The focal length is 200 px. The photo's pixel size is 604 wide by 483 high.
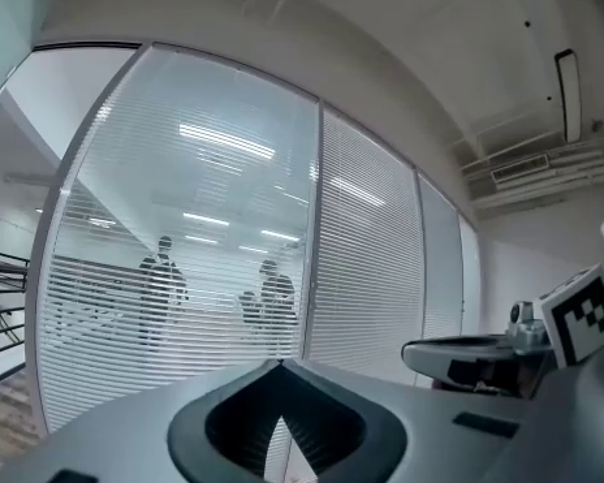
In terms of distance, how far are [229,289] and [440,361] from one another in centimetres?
53.0

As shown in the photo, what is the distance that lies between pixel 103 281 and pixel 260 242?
0.475 m

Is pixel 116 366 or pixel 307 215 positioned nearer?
pixel 116 366

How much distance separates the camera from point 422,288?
3.438ft

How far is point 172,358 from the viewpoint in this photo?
409 mm

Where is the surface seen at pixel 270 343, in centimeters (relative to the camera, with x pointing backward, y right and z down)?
(-56.1, -9.7, 32.1)

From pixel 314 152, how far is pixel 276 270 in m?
0.521

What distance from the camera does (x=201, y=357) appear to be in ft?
1.476

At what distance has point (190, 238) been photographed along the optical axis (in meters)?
0.513

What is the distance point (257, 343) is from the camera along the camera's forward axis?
0.541m

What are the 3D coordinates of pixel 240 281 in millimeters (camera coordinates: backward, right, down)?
(-559, -185, 119)

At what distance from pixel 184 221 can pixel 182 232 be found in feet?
0.104

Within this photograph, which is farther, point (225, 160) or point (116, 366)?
point (225, 160)

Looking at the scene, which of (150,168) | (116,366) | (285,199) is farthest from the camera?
(285,199)

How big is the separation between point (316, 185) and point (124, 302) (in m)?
0.752

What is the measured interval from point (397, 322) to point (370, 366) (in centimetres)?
26.4

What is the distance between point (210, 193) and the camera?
0.569 meters

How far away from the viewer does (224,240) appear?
564mm

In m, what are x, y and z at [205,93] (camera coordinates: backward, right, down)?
(-0.627, -0.352, -0.589)

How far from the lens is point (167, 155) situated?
52.2cm

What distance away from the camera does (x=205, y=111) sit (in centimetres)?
61.2

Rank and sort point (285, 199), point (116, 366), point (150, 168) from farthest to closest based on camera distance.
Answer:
point (285, 199) → point (150, 168) → point (116, 366)

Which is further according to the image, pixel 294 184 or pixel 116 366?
pixel 294 184
